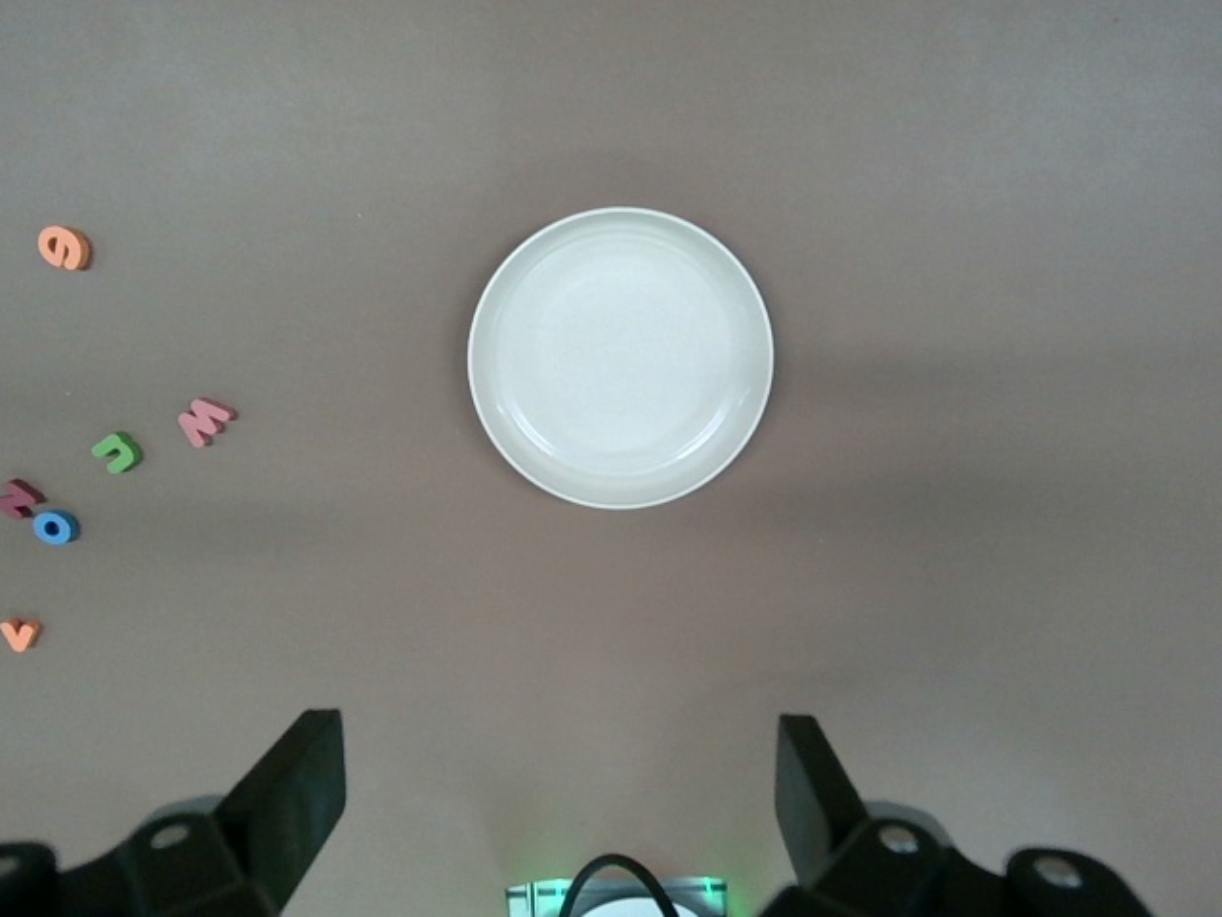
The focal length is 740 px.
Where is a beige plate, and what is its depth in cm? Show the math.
Pixel: (621, 356)
Edge pixels: (466, 359), (774, 359)
Apparent size = 774 − 466 = 308 px
Real size ≈ 20.0 cm
Depth = focal length × real size ÷ apparent size = 740 × 20.0 ÷ 308 = 48.1 cm
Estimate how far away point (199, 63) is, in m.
0.44
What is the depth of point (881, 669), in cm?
58.3
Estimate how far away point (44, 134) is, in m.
0.45
